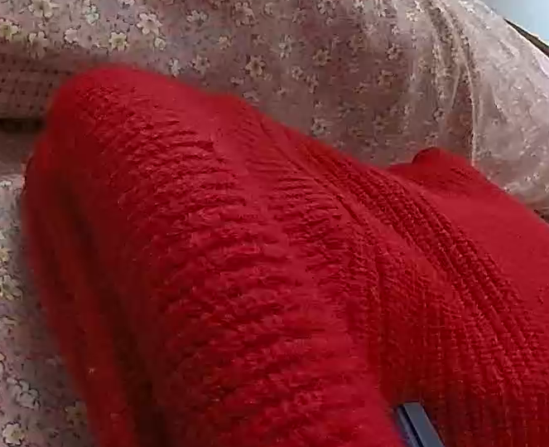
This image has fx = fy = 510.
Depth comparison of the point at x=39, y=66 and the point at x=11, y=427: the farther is the point at x=39, y=66.
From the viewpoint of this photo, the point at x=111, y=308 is 9.3 centimeters away.
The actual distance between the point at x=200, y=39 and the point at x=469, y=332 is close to 17.4 centimeters.
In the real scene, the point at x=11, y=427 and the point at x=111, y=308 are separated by 5.8 centimeters, point to point.
